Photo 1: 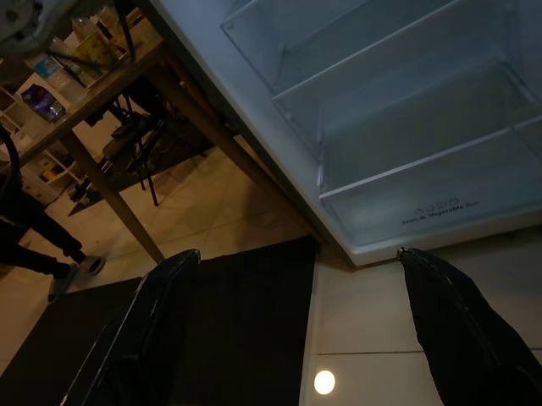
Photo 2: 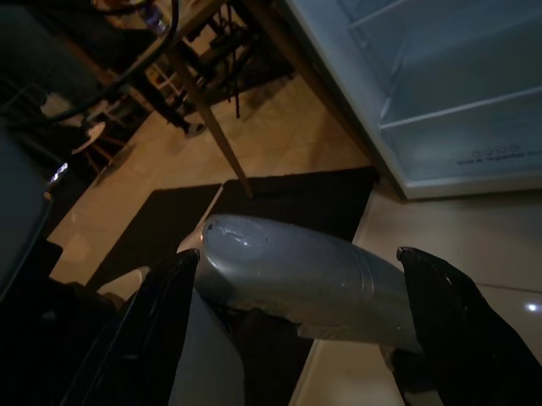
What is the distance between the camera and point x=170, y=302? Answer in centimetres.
Approx. 8.4 cm
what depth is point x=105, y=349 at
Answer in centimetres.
Approx. 6.9 cm
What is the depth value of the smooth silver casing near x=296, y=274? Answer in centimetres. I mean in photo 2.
Approx. 28.9 cm
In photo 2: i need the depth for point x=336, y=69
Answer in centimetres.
Approx. 73.7 cm
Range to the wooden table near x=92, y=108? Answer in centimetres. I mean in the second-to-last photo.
Approx. 82.7 cm
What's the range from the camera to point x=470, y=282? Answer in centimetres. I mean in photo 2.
Approx. 8.4 cm
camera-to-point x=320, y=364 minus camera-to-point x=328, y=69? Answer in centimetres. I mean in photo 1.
Approx. 13.9 cm
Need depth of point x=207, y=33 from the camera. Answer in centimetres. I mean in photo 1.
Approx. 60.5 cm
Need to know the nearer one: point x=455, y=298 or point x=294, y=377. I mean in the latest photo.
Point x=455, y=298
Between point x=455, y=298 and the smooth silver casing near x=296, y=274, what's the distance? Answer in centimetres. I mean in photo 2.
Approx. 21.6 cm
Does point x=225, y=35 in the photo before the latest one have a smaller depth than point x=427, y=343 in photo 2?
No
